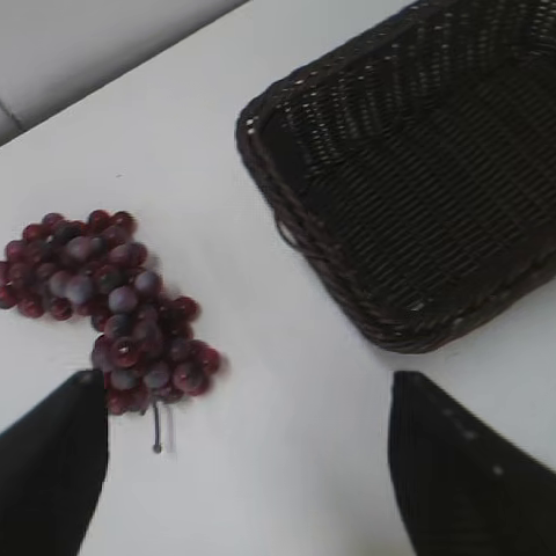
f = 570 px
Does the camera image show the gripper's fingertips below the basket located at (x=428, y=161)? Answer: Yes.
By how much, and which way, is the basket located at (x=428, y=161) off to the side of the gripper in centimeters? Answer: 14.3 right
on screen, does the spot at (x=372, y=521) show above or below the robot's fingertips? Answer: Below.
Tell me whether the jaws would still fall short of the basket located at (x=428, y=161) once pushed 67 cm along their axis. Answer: No.
